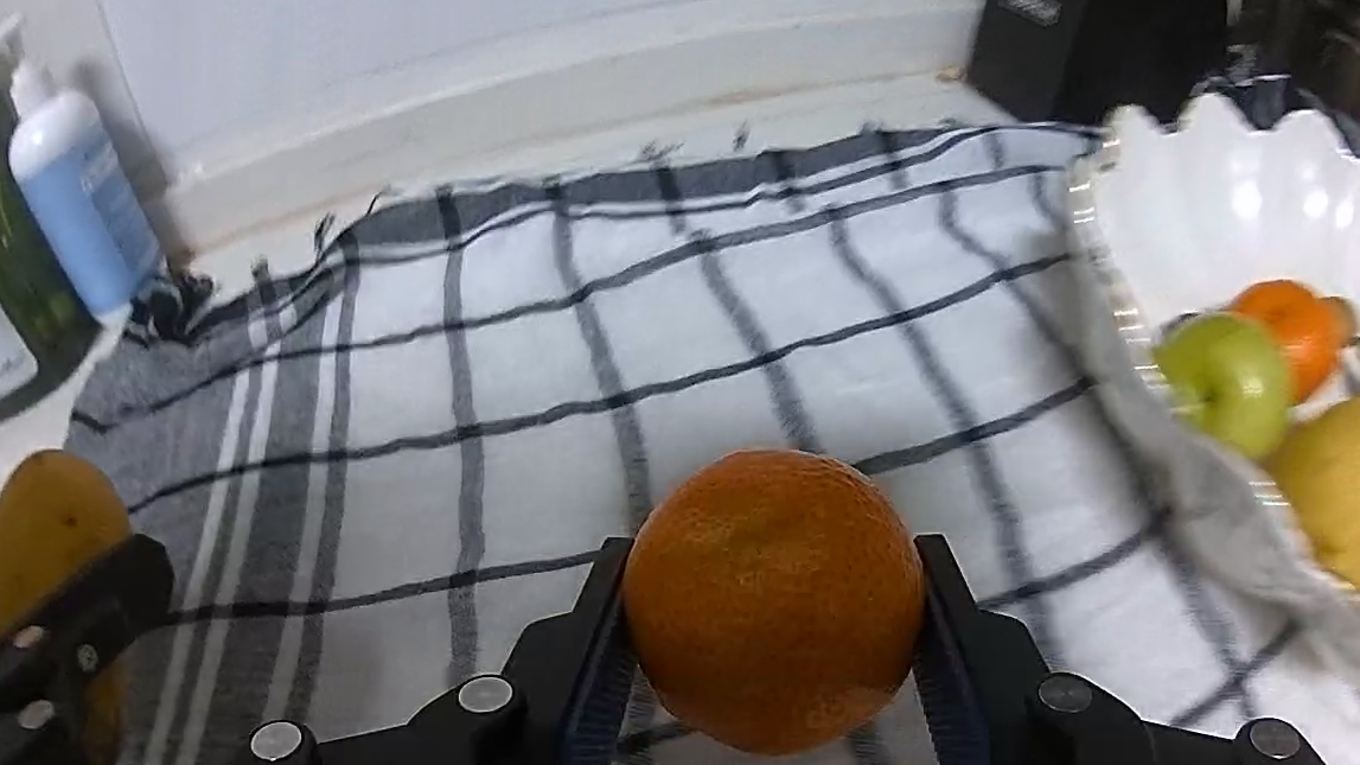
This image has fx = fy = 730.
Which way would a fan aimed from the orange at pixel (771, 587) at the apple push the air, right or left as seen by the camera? Right.
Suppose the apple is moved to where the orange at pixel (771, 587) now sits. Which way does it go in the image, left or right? Left.
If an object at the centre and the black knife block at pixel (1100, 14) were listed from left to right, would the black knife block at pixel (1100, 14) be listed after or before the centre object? After.
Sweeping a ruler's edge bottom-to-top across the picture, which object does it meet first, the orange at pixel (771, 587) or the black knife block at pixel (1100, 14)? The orange.
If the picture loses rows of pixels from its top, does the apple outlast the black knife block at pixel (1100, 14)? Yes.
